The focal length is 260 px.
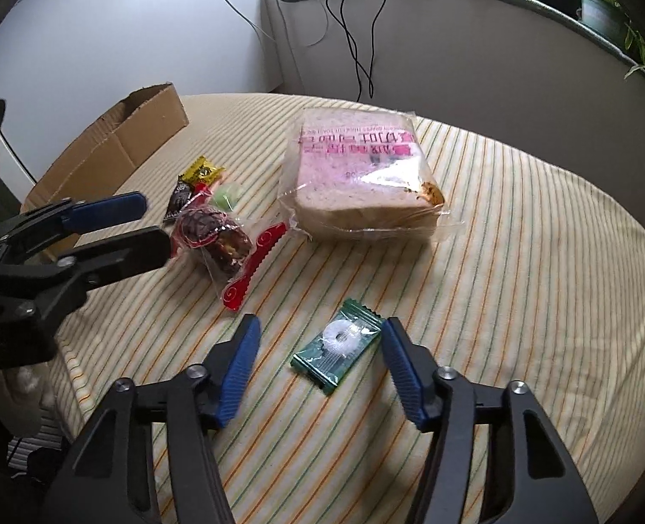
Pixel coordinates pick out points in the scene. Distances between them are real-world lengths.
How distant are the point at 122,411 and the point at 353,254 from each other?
133 mm

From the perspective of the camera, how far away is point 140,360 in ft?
0.407

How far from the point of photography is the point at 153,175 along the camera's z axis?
0.222 meters

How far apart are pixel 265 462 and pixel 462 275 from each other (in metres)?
0.141

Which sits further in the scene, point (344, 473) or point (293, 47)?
point (293, 47)

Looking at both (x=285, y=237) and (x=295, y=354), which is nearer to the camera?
(x=295, y=354)

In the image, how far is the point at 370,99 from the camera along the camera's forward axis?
1.672ft

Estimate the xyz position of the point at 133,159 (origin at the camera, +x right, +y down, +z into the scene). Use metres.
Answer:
(-0.216, -0.116, 0.224)

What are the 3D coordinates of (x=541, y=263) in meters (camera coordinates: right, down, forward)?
(0.142, 0.003, 0.126)

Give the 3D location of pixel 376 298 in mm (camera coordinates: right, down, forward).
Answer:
(28, 19, 133)

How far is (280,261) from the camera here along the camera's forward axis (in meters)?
0.151

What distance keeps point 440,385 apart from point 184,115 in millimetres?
366

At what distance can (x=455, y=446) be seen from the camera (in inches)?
1.83

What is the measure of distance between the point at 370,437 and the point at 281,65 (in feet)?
2.439

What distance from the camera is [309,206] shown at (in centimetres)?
13.1

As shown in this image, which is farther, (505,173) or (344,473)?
(505,173)

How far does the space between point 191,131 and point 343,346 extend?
0.293 meters

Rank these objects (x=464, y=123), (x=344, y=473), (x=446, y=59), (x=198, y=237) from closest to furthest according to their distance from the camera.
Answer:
1. (x=344, y=473)
2. (x=198, y=237)
3. (x=446, y=59)
4. (x=464, y=123)

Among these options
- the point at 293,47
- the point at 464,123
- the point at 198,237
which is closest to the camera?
the point at 198,237

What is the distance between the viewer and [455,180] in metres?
0.168

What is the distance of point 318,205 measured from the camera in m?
0.130

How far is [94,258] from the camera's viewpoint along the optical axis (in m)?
0.071

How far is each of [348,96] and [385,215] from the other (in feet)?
1.818
